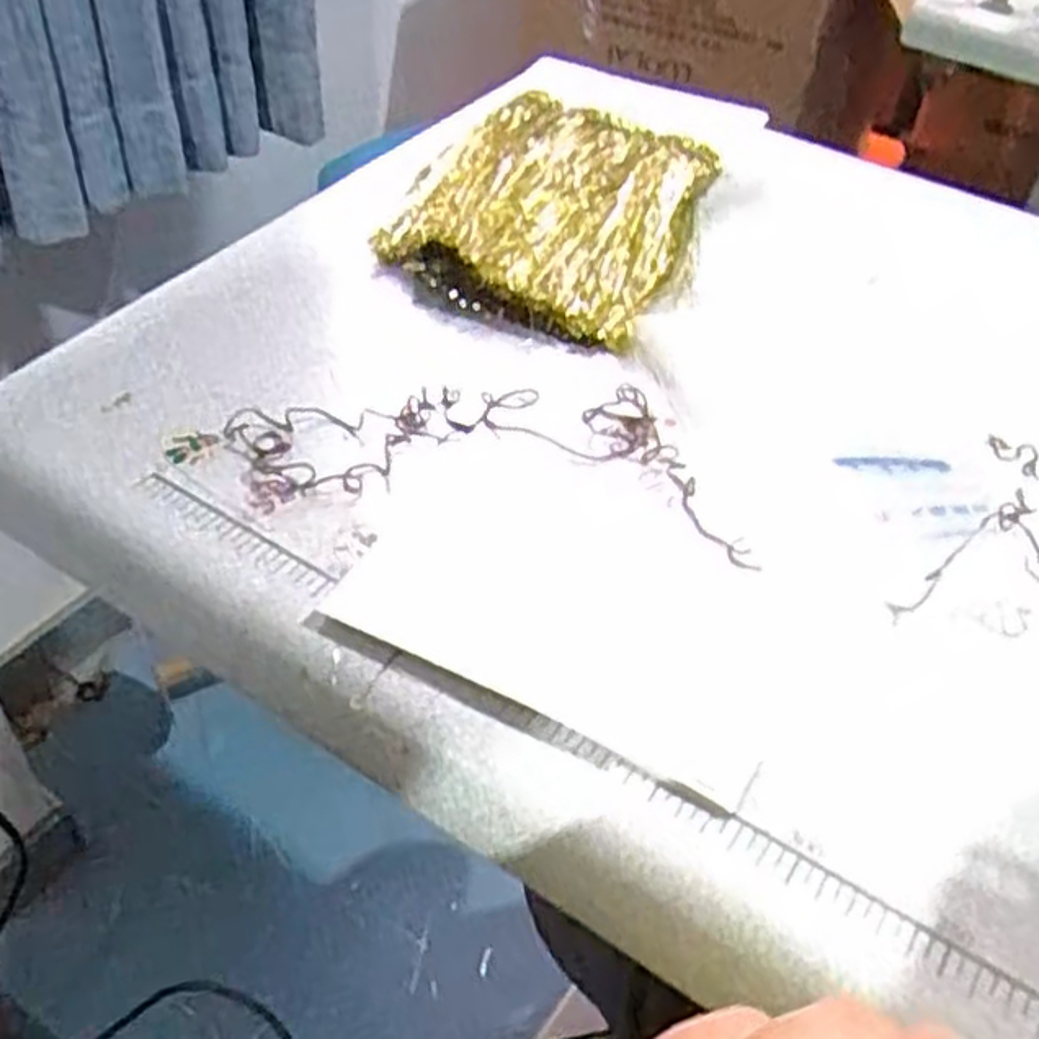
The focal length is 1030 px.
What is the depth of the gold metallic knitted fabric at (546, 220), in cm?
58.4
